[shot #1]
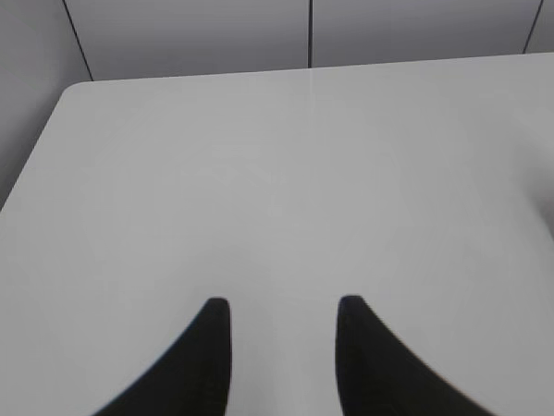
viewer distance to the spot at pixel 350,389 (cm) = 10.3
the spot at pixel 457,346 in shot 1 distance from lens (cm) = 38.0
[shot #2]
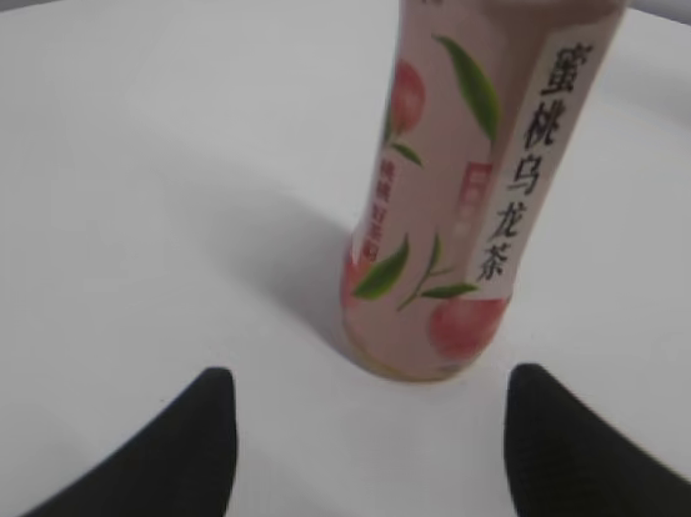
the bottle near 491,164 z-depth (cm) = 17.0
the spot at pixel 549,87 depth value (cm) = 15.7
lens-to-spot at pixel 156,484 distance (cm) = 8.1
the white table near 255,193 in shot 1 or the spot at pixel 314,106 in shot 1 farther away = spot at pixel 314,106 in shot 1
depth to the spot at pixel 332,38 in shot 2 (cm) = 47.2
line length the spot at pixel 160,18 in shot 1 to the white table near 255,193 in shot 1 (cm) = 37.4
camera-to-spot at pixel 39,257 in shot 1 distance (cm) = 45.3
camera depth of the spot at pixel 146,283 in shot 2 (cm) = 24.5
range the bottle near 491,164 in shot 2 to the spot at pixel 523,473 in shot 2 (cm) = 8.8
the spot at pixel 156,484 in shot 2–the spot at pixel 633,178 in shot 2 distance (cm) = 35.0
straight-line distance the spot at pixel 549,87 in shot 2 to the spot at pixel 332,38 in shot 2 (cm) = 34.5
